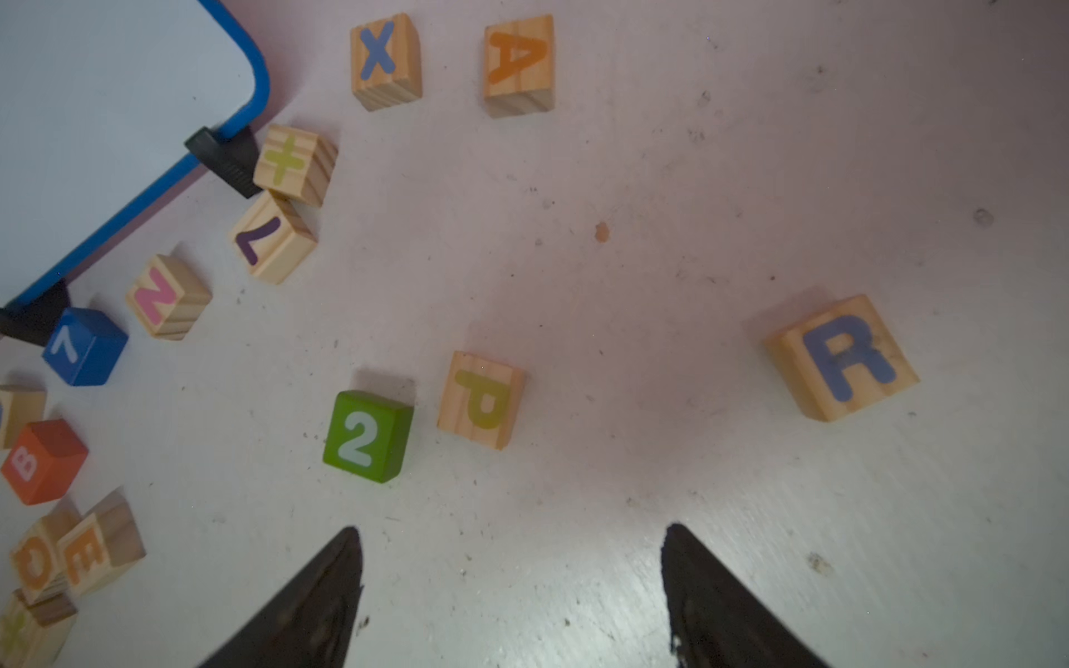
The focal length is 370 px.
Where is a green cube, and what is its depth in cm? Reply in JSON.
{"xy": [369, 421], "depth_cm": 16.1}
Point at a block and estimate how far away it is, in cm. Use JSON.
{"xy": [844, 367], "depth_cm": 12.5}
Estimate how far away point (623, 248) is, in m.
0.159
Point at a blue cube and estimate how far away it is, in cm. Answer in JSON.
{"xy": [87, 342], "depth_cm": 20.2}
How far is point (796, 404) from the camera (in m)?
0.141
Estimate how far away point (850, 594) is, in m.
0.132
